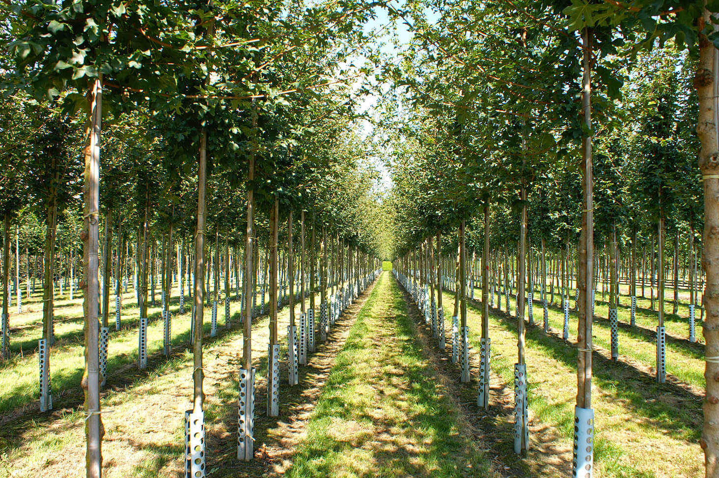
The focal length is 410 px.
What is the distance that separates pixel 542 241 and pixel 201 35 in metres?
17.2

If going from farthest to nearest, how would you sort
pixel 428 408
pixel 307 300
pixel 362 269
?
pixel 362 269 > pixel 307 300 > pixel 428 408

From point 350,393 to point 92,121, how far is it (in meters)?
6.47

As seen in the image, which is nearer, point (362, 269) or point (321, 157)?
point (321, 157)

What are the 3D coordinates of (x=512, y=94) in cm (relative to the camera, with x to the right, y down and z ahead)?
(168, -158, 444)

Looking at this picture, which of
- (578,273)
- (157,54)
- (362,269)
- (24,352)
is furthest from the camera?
(362,269)

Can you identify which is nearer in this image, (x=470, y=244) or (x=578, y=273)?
(x=578, y=273)

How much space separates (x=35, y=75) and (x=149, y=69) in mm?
666

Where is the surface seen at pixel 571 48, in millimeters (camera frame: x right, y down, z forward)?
(2010, -1794, 3836)

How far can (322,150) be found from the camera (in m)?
8.47

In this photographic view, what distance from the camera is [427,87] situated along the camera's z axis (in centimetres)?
513

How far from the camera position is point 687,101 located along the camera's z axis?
8.19 m

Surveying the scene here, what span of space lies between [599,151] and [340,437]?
28.8 ft

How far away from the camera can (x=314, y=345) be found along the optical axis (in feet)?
39.3

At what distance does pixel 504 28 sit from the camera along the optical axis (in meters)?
4.61

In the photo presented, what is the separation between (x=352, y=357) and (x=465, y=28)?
839 centimetres

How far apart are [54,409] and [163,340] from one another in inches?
193

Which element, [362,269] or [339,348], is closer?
[339,348]

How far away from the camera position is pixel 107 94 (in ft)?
10.2

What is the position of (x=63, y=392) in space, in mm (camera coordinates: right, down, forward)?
(-5726, 2978, 7949)

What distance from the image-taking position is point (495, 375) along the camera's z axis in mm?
9223

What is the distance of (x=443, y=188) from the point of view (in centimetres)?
774

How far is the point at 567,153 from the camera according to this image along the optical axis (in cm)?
463
